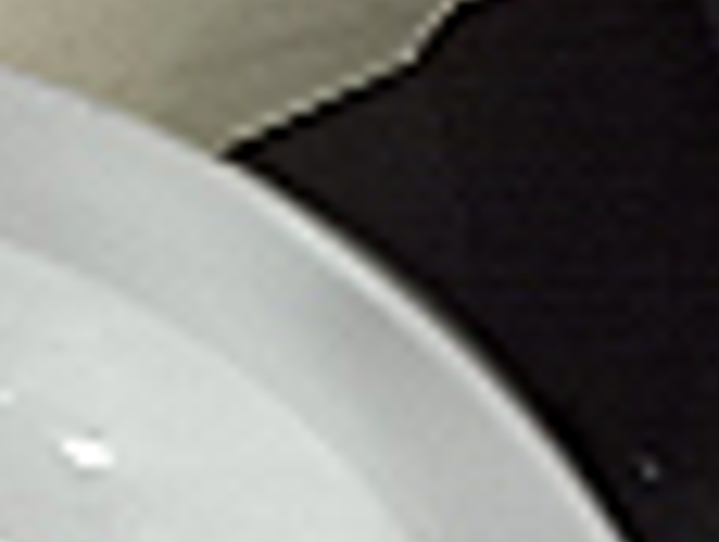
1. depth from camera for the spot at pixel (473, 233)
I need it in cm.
47.3 cm
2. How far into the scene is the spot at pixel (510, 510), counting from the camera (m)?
0.140 m
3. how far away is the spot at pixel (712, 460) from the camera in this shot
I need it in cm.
40.1 cm
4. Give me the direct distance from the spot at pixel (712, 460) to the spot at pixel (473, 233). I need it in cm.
13.6 cm
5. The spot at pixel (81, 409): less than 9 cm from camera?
no
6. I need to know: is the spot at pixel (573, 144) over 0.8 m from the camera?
no
